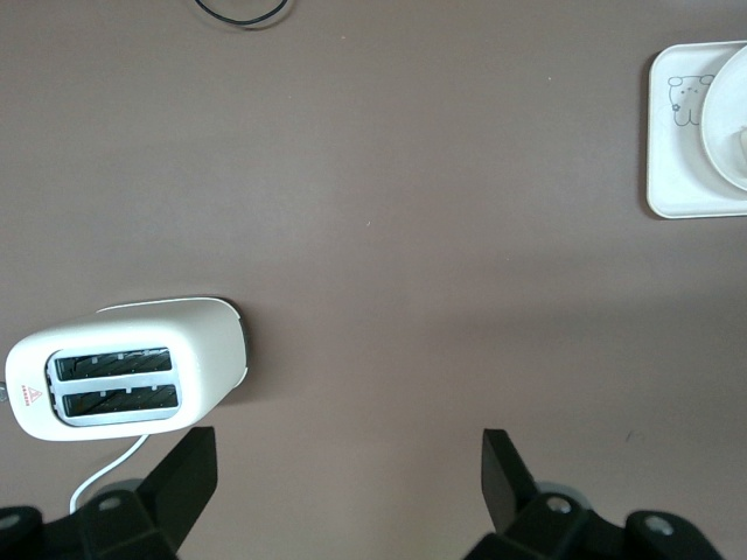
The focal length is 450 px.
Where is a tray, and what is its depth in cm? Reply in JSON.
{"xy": [677, 175], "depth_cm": 60.7}
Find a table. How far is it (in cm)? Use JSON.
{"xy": [344, 484], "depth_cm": 66.8}
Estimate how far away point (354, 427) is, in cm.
65.8
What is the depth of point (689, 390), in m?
0.645
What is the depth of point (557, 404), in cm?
65.0
